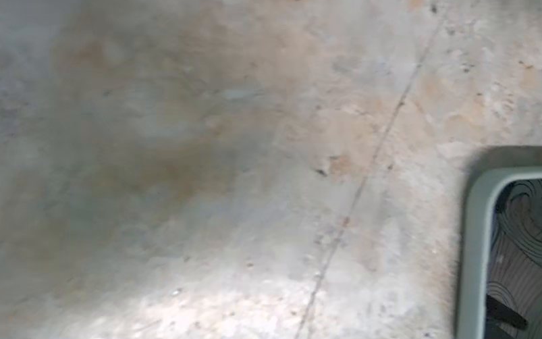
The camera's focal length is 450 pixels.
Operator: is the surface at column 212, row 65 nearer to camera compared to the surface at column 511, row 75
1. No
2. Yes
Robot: 2
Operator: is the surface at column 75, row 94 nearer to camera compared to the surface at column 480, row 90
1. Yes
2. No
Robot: 1
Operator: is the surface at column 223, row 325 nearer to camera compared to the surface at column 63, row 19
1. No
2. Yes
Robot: 1
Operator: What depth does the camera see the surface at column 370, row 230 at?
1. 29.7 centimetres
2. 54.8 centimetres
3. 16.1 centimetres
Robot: 3
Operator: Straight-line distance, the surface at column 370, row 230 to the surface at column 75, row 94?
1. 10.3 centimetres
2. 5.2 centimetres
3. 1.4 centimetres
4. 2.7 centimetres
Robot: 1
